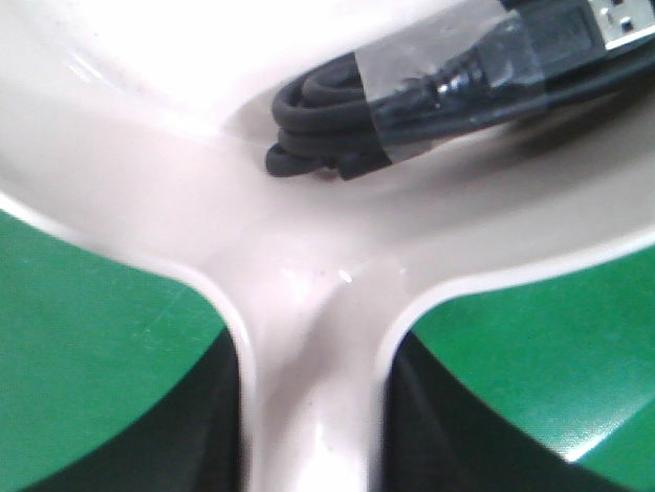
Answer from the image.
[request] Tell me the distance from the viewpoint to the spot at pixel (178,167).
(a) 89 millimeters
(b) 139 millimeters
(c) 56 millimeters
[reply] (b)
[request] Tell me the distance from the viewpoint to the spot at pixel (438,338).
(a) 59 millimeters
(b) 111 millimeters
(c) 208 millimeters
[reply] (c)
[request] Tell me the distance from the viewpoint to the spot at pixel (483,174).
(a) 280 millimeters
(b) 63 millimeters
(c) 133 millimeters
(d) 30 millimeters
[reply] (c)
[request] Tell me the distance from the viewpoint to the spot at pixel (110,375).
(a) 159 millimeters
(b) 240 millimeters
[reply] (b)
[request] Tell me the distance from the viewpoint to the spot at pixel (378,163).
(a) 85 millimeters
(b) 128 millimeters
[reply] (b)
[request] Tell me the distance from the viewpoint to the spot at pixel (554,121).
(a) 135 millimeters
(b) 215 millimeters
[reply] (a)
